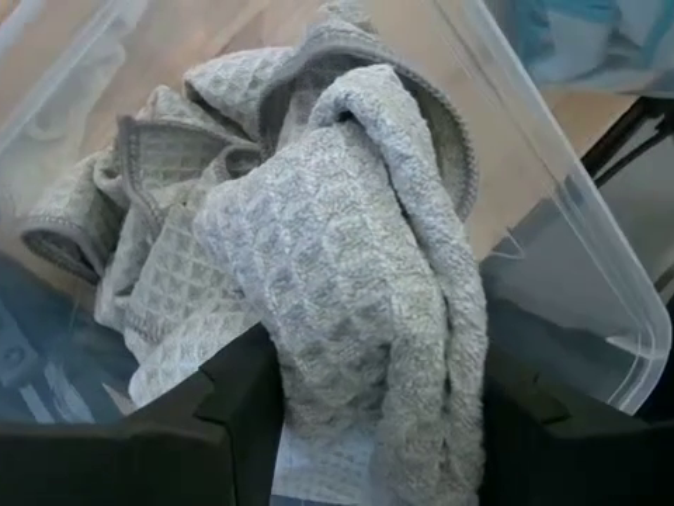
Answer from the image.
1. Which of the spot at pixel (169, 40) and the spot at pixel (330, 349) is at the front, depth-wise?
spot at pixel (330, 349)
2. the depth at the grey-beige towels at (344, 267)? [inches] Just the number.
3.1
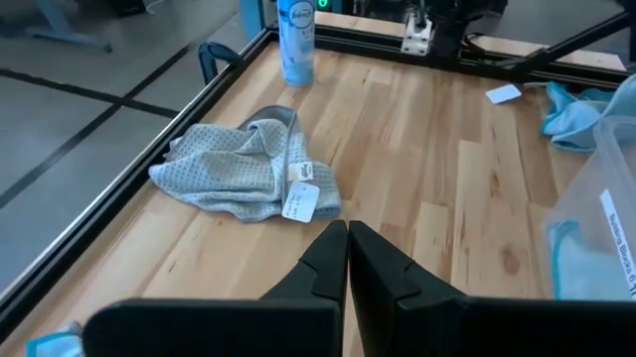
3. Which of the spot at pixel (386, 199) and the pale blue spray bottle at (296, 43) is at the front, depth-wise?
spot at pixel (386, 199)
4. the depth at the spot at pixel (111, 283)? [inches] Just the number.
13.7
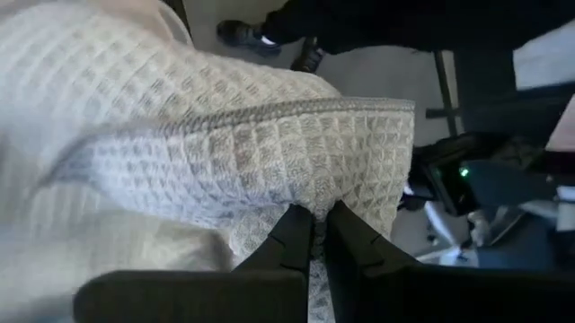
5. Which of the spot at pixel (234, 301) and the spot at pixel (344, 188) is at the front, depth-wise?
spot at pixel (234, 301)
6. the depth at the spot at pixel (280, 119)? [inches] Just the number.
3.6
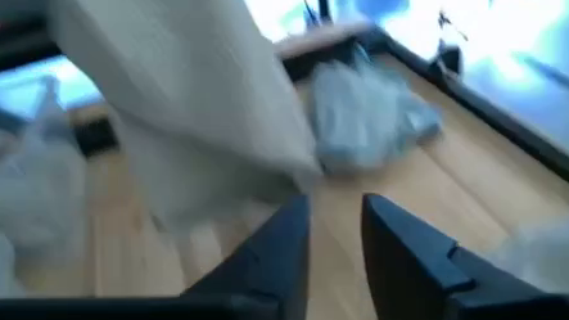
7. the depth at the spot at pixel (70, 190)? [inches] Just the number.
20.8
